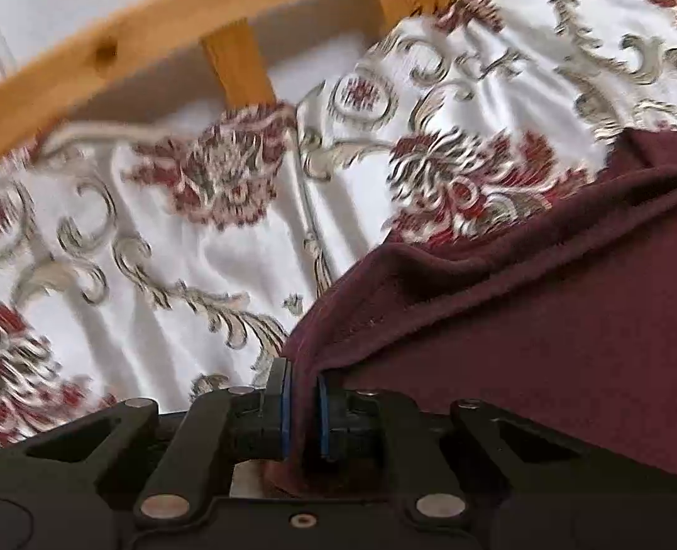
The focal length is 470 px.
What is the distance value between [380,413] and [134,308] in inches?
9.10

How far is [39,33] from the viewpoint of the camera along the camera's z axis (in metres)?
0.35

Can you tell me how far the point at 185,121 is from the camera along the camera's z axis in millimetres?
424

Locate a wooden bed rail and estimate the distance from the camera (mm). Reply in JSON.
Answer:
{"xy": [171, 5], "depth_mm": 347}

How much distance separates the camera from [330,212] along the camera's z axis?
312 millimetres

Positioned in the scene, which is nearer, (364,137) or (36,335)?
(36,335)

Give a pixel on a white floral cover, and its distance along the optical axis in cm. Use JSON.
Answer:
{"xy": [77, 266], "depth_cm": 29.2}

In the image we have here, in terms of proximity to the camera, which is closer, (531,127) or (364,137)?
(531,127)

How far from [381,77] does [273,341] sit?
0.27 m

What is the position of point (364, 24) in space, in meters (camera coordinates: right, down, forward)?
(0.032, -0.268, 0.458)

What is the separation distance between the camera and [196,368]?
256 mm

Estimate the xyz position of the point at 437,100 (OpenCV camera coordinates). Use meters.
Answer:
(0.084, -0.144, 0.368)

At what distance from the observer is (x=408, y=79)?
394 mm

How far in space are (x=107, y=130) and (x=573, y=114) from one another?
0.39 meters

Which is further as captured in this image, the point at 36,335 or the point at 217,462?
the point at 36,335

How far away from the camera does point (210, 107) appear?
1.404 feet

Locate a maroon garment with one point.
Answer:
(614, 327)

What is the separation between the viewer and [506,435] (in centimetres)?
8.6

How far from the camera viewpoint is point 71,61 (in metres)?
0.33
